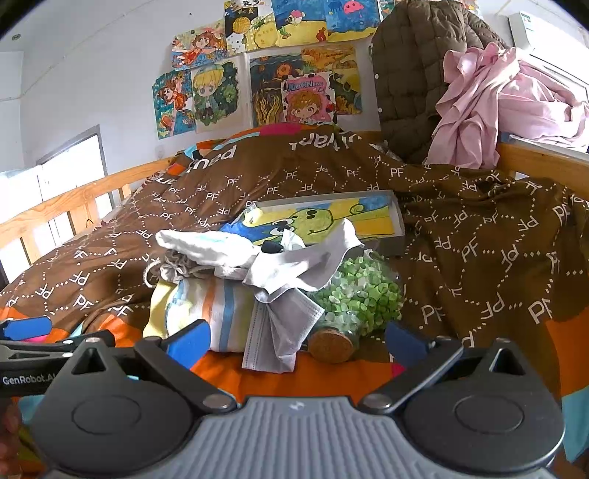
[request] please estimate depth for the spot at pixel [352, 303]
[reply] 28.2 centimeters from the camera.
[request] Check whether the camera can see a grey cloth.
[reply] yes
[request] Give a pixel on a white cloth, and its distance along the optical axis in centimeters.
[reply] [210, 247], 28.7 centimeters
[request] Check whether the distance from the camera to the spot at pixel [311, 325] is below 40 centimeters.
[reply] yes
